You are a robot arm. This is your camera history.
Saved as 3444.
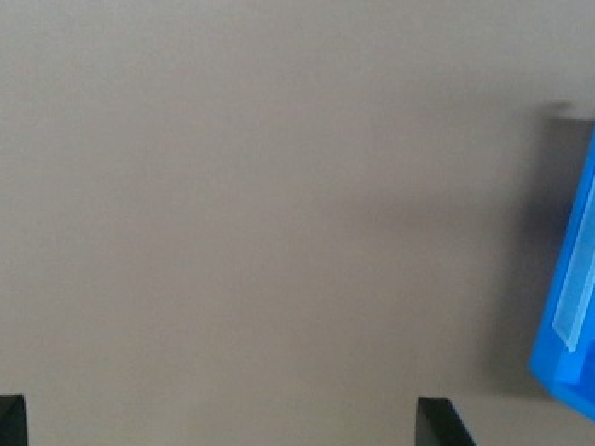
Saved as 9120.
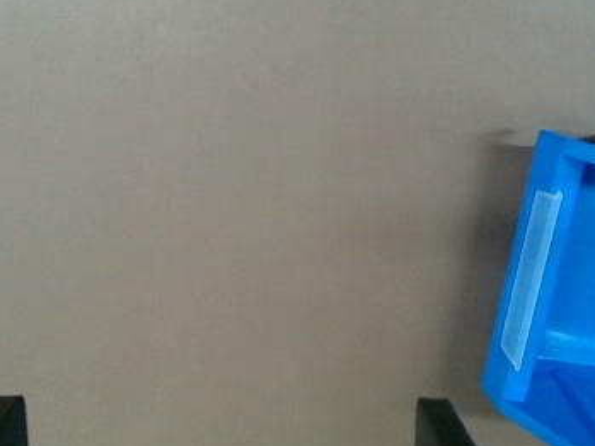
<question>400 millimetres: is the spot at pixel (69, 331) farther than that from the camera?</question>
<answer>yep</answer>
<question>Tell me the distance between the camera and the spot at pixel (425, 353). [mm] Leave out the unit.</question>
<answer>655</answer>
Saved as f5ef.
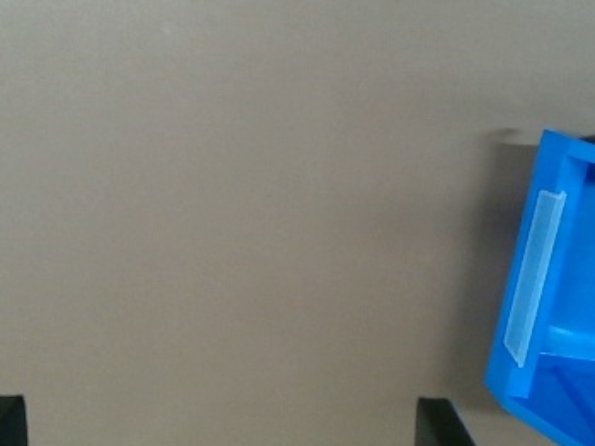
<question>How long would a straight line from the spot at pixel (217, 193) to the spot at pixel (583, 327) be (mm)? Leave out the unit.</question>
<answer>374</answer>
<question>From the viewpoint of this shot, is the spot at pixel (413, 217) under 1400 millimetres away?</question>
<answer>yep</answer>
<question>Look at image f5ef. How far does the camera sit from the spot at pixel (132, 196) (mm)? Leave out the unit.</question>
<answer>620</answer>
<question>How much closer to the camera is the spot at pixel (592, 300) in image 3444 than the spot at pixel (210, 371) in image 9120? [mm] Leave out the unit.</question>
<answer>124</answer>
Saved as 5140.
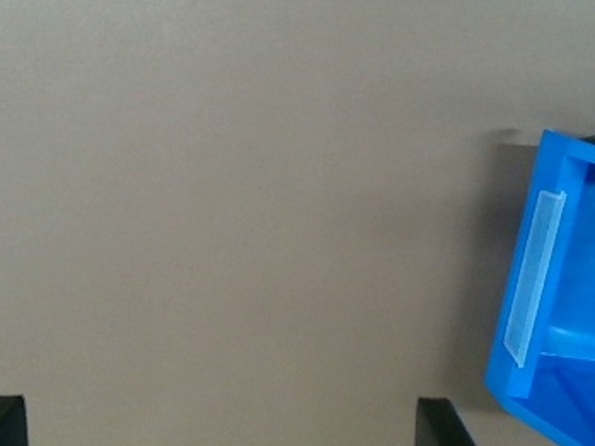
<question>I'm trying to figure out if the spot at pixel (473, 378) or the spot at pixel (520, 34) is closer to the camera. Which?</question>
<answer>spot at pixel (520, 34)</answer>
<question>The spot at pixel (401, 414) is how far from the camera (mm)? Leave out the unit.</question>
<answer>685</answer>
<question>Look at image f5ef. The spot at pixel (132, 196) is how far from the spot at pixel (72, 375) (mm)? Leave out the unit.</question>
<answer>209</answer>
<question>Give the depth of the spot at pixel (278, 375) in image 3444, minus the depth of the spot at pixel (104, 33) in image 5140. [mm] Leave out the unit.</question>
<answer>86</answer>
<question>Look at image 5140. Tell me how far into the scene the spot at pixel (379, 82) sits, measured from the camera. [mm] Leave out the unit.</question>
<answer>582</answer>
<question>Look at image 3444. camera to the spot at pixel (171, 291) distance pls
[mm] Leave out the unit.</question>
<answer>632</answer>
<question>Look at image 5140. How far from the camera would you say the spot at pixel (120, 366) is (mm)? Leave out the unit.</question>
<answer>677</answer>
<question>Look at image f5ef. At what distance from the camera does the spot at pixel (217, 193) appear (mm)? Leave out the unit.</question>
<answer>617</answer>
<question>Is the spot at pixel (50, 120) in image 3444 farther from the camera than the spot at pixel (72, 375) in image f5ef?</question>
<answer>nope</answer>
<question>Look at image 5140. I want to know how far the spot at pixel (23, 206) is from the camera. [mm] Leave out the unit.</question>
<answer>626</answer>
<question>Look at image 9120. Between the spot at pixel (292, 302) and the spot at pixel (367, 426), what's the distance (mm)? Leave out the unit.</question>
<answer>154</answer>
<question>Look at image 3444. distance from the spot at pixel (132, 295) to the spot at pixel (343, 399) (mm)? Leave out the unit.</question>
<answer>232</answer>
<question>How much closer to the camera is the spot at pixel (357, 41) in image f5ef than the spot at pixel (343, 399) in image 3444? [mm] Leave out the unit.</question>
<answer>94</answer>
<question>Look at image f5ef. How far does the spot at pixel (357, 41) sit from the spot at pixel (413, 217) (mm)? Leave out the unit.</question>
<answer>169</answer>
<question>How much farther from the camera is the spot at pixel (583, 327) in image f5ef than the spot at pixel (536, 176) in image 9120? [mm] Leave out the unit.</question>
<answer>92</answer>
